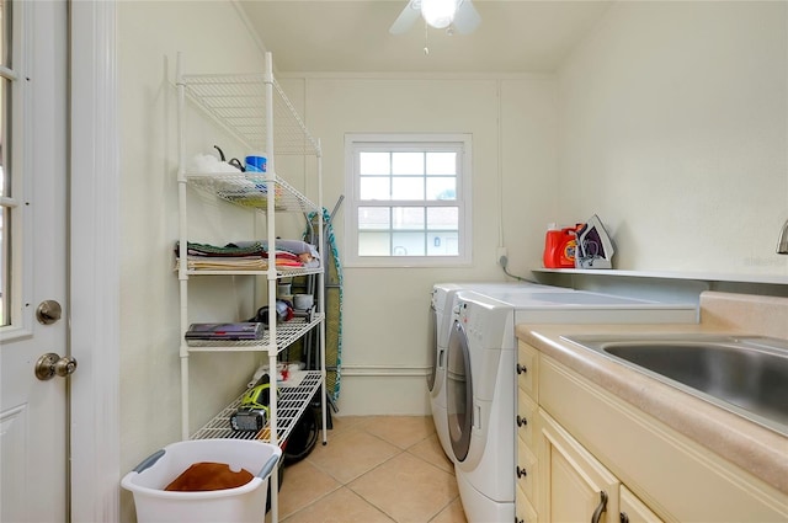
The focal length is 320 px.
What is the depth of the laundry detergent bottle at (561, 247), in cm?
210.4
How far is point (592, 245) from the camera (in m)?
1.852
